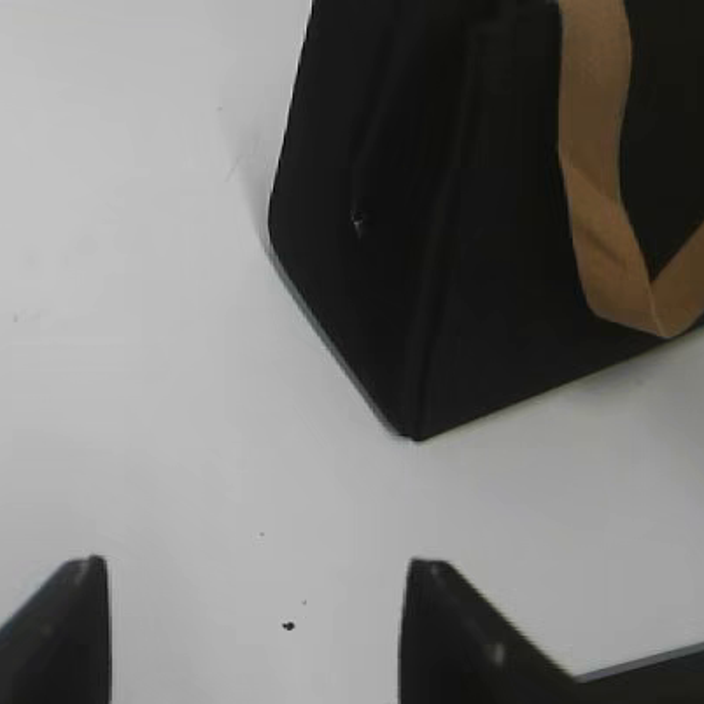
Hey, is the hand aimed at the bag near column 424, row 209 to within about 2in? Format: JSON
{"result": false}
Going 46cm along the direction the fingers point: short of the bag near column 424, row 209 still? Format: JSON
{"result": false}
